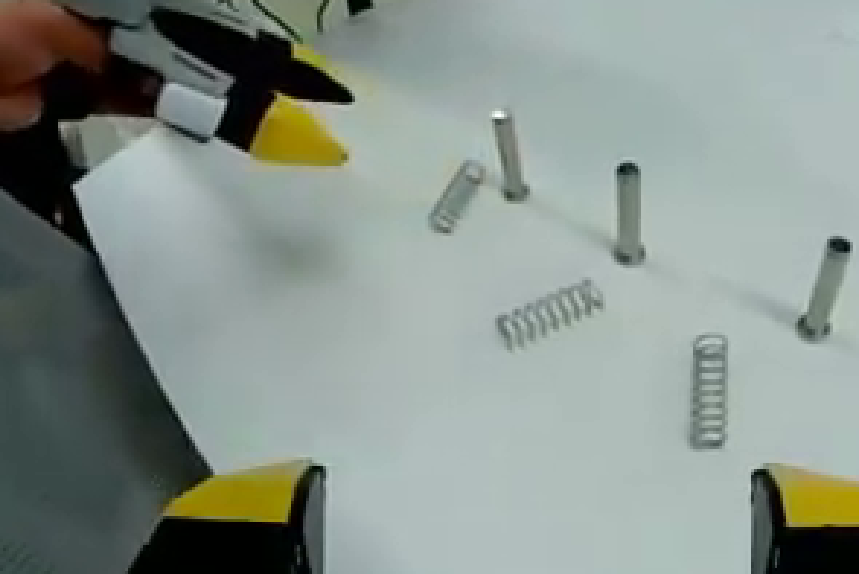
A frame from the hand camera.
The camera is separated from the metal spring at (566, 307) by 0.305 meters.
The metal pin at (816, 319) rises 0.057 meters from the work surface.
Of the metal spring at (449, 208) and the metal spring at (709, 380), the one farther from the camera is the metal spring at (449, 208).
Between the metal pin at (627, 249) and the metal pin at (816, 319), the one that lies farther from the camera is the metal pin at (627, 249).
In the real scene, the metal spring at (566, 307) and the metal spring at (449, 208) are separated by 0.104 meters, point to point.
